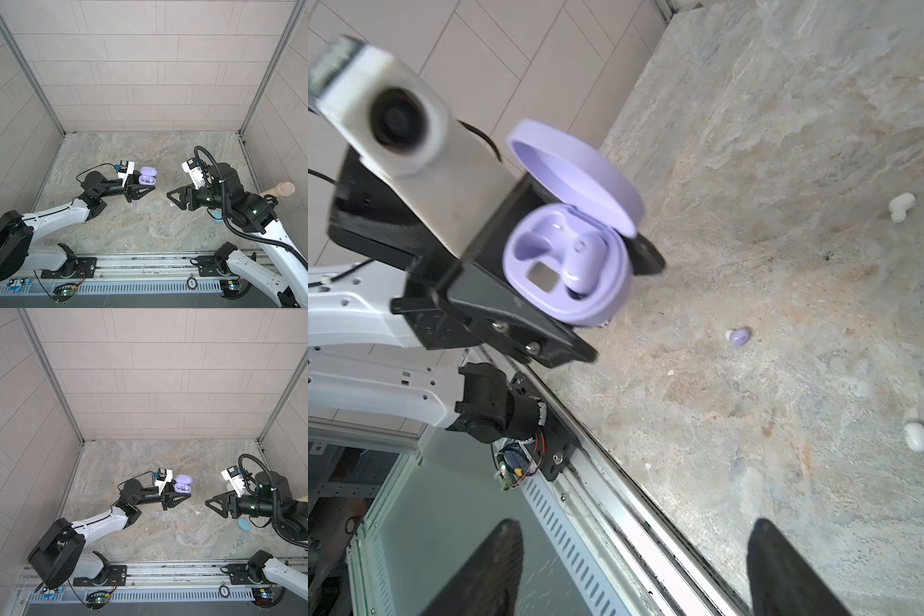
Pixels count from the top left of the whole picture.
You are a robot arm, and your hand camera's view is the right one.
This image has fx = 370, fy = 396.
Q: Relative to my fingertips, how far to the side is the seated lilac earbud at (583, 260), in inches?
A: Left: 0.6 in
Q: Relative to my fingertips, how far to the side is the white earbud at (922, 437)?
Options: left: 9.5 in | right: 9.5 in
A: right: 9.5 in
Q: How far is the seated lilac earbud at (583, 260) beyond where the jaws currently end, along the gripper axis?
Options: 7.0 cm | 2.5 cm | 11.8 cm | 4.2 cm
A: 7.0 cm
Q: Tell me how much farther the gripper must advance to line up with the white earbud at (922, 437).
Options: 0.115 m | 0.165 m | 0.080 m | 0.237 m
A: 0.165 m
